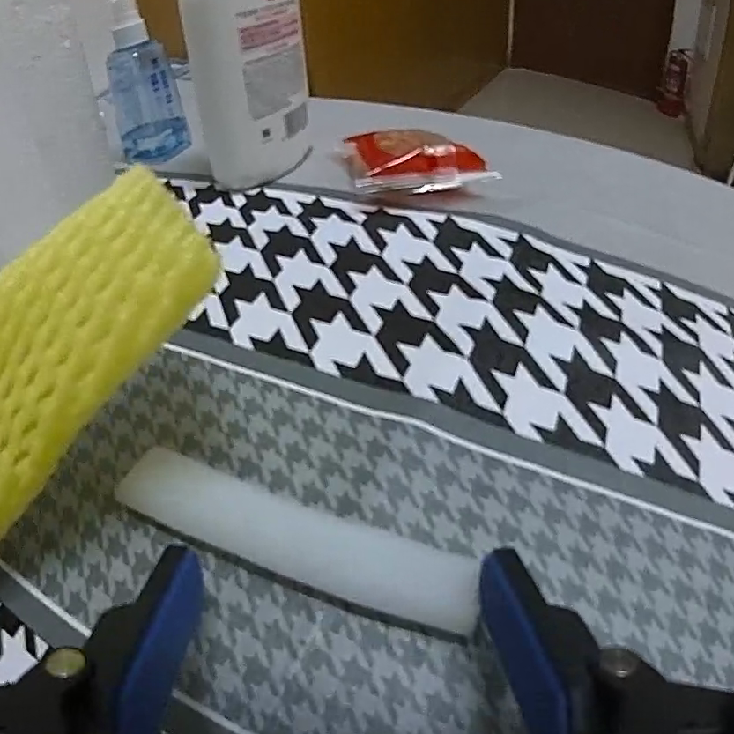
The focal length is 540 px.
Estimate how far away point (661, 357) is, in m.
0.181
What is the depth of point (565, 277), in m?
0.214
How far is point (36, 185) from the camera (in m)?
0.219
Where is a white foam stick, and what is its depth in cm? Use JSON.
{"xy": [374, 569], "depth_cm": 13.0}
